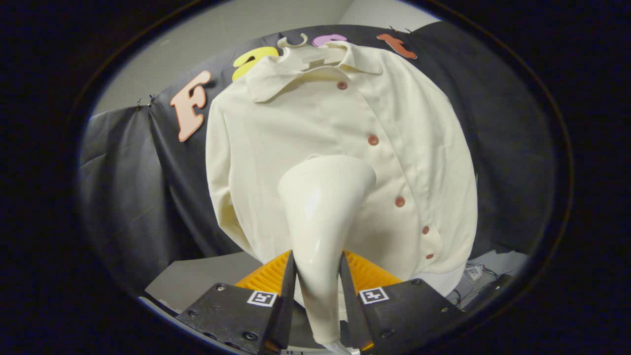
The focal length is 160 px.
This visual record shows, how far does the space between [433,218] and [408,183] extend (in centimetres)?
8.3

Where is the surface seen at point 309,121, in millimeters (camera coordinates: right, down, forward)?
(-13, -94, 198)

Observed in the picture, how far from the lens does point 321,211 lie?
4.95 inches

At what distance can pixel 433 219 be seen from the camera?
7.97 inches

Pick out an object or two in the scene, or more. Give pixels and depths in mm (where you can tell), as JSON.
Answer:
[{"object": "shirt", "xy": [305, 128], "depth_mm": 199}, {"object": "pale wall", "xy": [217, 29]}, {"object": "garment steamer", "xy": [323, 207], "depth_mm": 127}, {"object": "black cloth wall", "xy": [498, 148]}, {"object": "pale hanger", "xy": [307, 49]}]

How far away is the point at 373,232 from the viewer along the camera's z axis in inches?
8.02

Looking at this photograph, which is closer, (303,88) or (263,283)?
(263,283)

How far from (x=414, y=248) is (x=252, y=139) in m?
0.301

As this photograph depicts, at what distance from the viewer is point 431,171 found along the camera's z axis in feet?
0.660

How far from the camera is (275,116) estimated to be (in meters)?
0.200

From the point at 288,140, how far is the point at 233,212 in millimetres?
149

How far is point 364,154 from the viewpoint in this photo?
0.647 ft

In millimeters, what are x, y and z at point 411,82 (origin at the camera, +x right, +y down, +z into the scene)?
(165, -210, 198)

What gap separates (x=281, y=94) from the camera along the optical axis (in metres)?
0.200

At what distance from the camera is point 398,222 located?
198mm

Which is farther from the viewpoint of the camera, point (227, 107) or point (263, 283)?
point (227, 107)

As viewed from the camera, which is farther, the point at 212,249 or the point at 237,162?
the point at 212,249

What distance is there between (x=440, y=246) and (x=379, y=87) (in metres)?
0.326
